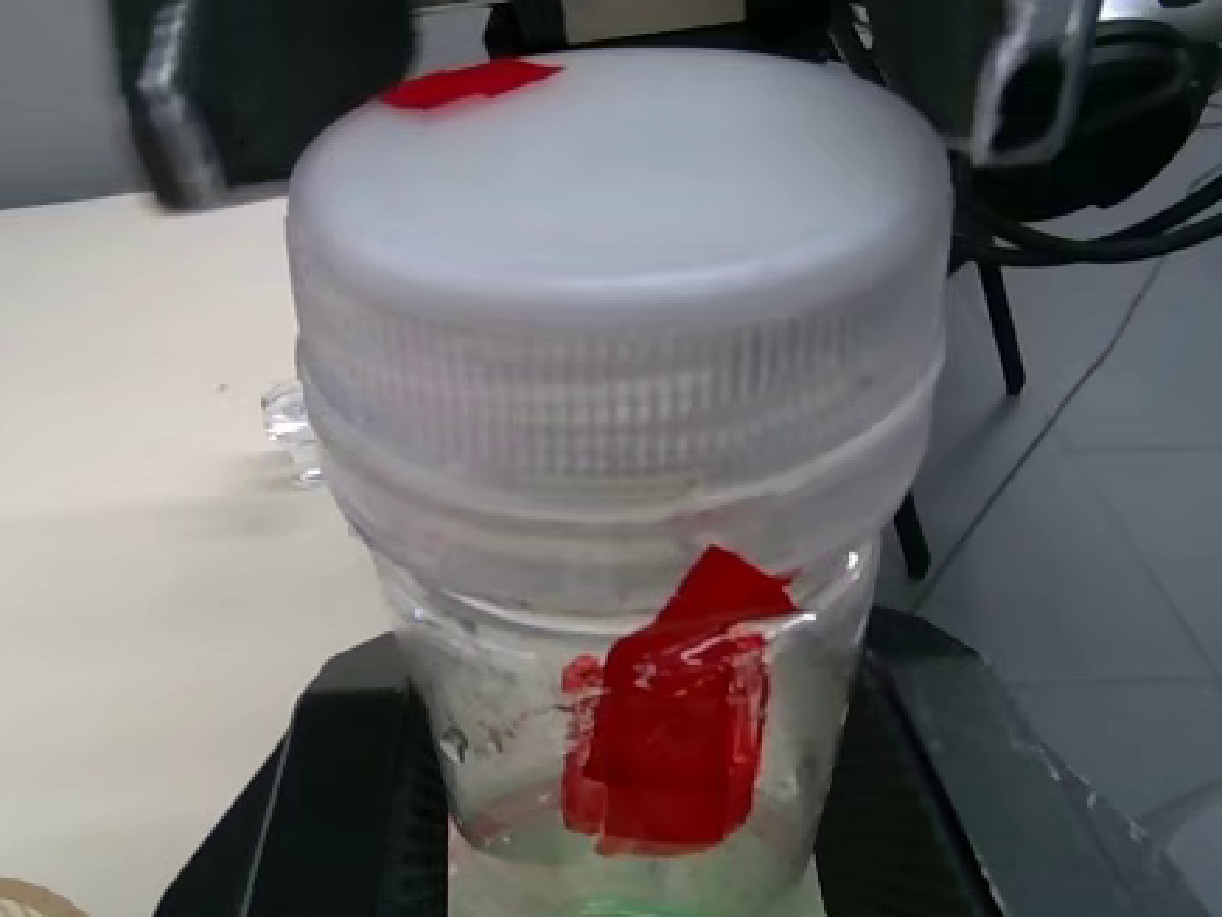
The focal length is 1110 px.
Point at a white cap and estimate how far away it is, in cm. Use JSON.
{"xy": [620, 301], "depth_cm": 5.3}
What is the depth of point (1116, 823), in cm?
6.1
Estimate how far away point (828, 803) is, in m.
0.080
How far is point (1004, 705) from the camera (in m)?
0.069
